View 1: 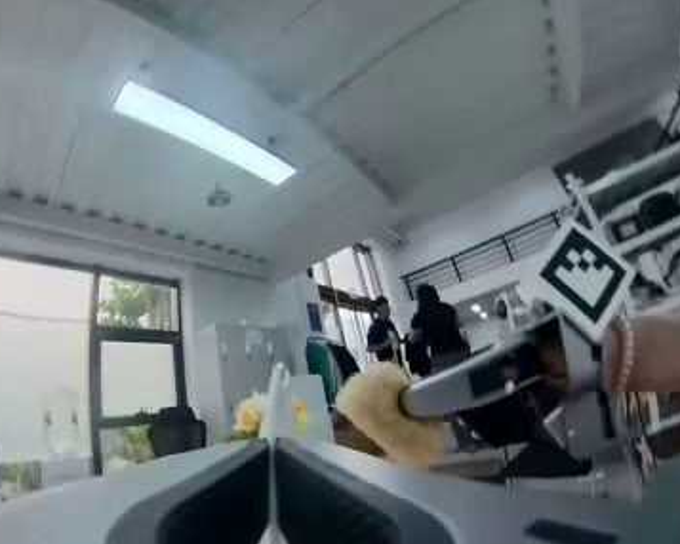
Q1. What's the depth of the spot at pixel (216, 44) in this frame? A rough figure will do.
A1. The spot at pixel (216, 44) sits about 4 ft away.

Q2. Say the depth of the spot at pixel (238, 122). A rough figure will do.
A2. That's 6 ft.

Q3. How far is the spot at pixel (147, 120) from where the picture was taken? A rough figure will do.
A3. 4 ft.

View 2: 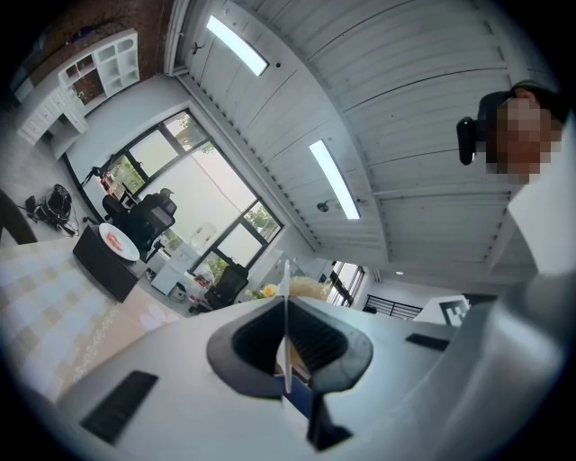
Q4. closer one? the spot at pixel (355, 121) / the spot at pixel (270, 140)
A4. The spot at pixel (355, 121), I think.

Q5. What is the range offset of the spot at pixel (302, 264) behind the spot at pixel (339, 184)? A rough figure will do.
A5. About 6 ft.

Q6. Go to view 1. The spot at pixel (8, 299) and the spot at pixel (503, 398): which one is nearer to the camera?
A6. The closer one is the spot at pixel (503, 398).

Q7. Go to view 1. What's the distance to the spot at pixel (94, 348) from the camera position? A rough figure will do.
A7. About 6 ft from the camera.

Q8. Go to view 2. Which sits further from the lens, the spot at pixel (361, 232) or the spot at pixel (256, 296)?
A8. It's the spot at pixel (361, 232).

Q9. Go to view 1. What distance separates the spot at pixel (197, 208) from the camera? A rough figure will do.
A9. Roughly 8 ft from the viewpoint.

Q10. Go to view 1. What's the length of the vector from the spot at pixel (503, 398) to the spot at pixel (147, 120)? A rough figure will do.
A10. Straight line: 6 ft.

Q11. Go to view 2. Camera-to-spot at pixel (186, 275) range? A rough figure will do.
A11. Somewhere near 6 ft.

